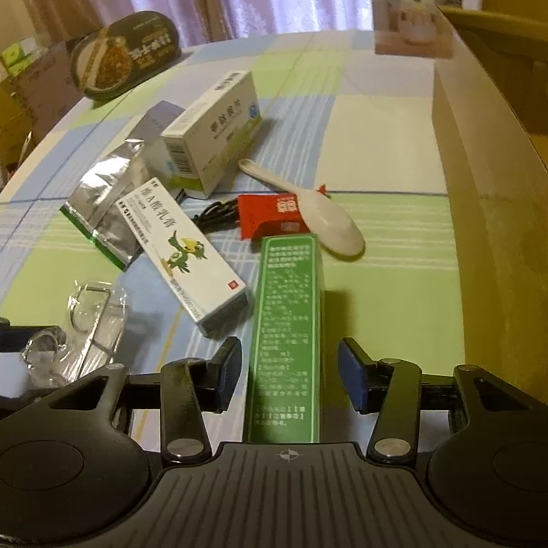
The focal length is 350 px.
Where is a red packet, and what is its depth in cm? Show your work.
Pixel: (270, 215)
Edge pixels: (238, 219), (299, 210)
Size in pixels = √((299 − 238)² + (219 − 210)²) = 62 px
Real size ≈ 4.7 cm
Depth = focal length × real size ÷ size in pixels = 350 × 4.7 ÷ 62 = 26.5 cm
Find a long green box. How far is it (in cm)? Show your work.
Pixel: (286, 335)
Edge pixels: (251, 337), (320, 339)
Size in pixels = √((320 − 251)² + (339 − 337)²) = 69 px
Real size ≈ 2.5 cm
Depth = focal length × real size ÷ size in pixels = 350 × 2.5 ÷ 69 = 12.7 cm
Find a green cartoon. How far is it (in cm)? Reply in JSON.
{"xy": [190, 255], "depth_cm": 22.4}
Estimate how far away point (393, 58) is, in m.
0.442
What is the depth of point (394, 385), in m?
0.082
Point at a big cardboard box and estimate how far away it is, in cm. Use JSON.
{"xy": [525, 217], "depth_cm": 10.7}
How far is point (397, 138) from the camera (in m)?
0.324
